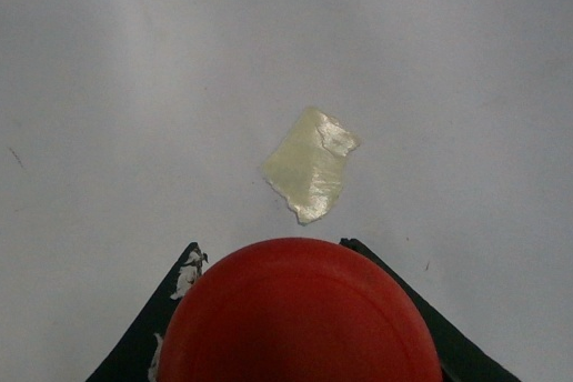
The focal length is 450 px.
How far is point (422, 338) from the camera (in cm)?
6.3
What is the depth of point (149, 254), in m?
0.143
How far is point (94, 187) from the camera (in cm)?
15.0
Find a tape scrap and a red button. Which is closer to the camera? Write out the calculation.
Tape scrap: pixel (311, 163), depth ≈ 14.6 cm
Red button: pixel (302, 331), depth ≈ 6.3 cm
Depths: 6.3 < 14.6
Closer: red button
